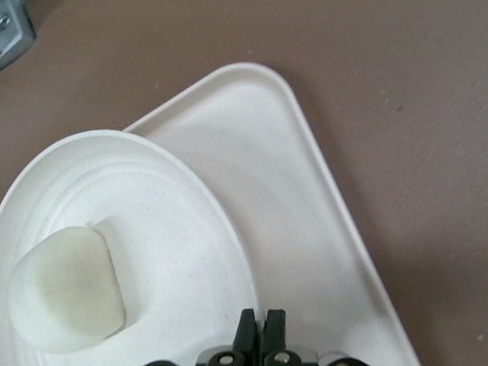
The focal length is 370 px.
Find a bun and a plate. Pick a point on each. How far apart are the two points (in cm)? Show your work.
Bun: pixel (65, 292), depth ≈ 18.5 cm
Plate: pixel (161, 251), depth ≈ 20.4 cm
Offset across the image ≈ 4.6 cm
Depth offset = 20.4 - 18.5 = 1.9 cm
Distance = sqrt(offset across the image^2 + depth offset^2) = sqrt(4.6^2 + 1.9^2) = 5.0 cm
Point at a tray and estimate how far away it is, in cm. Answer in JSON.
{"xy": [303, 223], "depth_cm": 18.7}
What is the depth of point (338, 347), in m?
0.179
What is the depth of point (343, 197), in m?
0.183
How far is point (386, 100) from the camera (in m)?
0.179
